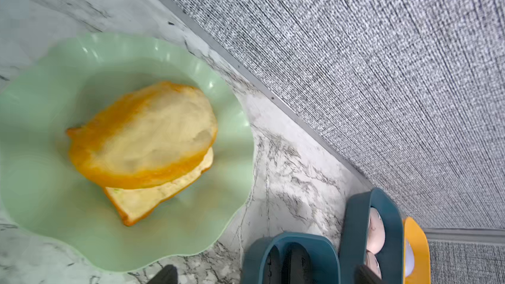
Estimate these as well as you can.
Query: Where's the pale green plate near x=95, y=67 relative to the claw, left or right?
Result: left
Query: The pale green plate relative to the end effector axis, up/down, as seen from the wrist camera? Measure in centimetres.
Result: up by 7.7
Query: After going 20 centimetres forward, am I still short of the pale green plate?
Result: no
